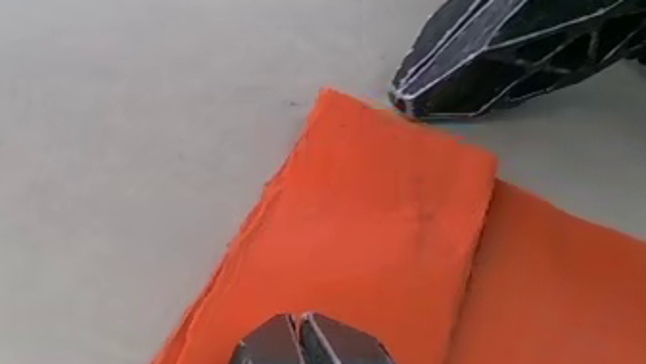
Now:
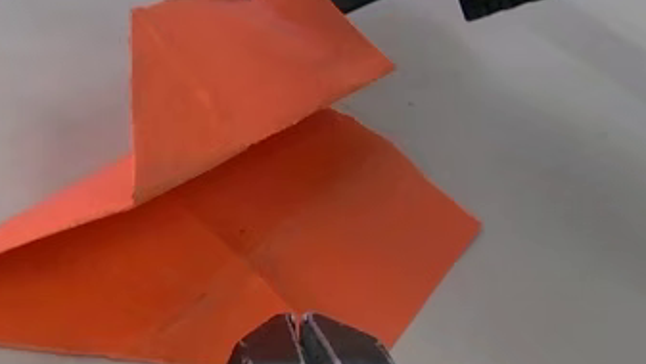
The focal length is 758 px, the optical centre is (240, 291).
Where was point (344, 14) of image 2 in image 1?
moved
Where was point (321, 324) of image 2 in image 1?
on the gripper
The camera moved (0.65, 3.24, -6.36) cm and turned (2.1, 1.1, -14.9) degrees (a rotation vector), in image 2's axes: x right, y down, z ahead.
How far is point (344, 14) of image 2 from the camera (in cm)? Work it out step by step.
Match in image 1: it moved, so can't triangulate
Depth ≈ 20.0 cm
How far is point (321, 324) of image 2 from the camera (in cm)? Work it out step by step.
Match in image 1: it moves with the camera, so can't triangulate
Depth ≈ 8.6 cm
